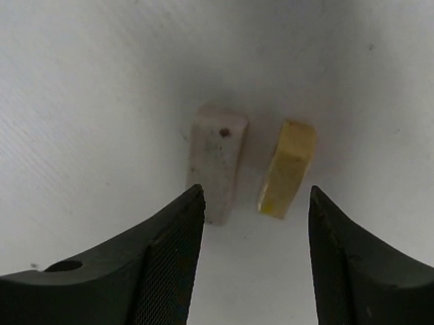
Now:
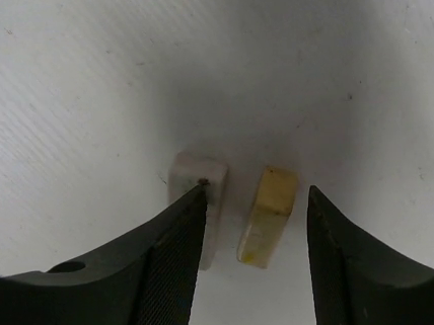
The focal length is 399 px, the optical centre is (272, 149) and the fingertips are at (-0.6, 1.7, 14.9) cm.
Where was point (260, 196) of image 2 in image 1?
[280, 146]
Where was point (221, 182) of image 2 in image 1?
[241, 135]
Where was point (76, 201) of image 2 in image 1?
[95, 160]
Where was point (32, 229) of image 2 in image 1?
[49, 189]
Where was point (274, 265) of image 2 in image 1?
[292, 215]
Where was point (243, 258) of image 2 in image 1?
[263, 209]
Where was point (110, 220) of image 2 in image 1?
[128, 179]
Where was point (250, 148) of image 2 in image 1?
[271, 99]
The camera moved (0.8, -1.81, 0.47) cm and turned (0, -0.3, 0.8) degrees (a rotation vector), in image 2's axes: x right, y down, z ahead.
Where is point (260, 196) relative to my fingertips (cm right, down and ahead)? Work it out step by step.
Same point in image 1: (280, 146)
Lens distortion: small
With the camera's turn undone = (280, 146) rotated by (0, 0.3, -0.8) degrees = (282, 146)
Shift in y = 146 - 196 = -50 px
Pixels from centre = 146 - 149 = -3 px
Depth = (focal length * move down - pixels from centre * move ahead) / shift = (399 * (-1.81) - (-3) * 0.47) / (-50) = (-722.19 - (-1.41)) / (-50) = -720.78 / (-50) = 14.4 cm
Right of the camera = (x - centre x) * depth / focal length = (260 - 272) * 14.4 / 399 = -0.4 cm
Down from the camera = (y - centre y) * depth / focal length = (196 - 149) * 14.4 / 399 = 1.7 cm
From the fingertips = (right, down, depth) - fingertips = (-0.4, 1.7, 14.4) - (-0.6, 1.7, 14.9) = (0.2, 0.0, -0.5) cm
Would closing now pinch that exact spot? yes
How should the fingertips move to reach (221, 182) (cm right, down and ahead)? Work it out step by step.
Same point in image 1: (241, 135)
Lens distortion: small
With the camera's turn undone = (241, 135) rotated by (0, 0.3, -0.8) degrees = (243, 135)
Shift in y = 135 - 182 = -47 px
Pixels from centre = 135 - 149 = -14 px
Depth = (focal length * move down - pixels from centre * move ahead) / shift = (399 * (-1.81) - (-14) * 0.47) / (-47) = (-722.19 - (-6.58)) / (-47) = -715.61 / (-47) = 15.2 cm
Right of the camera = (x - centre x) * depth / focal length = (221 - 272) * 15.2 / 399 = -1.9 cm
Down from the camera = (y - centre y) * depth / focal length = (182 - 149) * 15.2 / 399 = 1.3 cm
From the fingertips = (right, down, depth) - fingertips = (-1.9, 1.3, 15.2) - (-0.6, 1.7, 14.9) = (-1.3, -0.4, 0.3) cm
Would closing now pinch that exact spot? yes
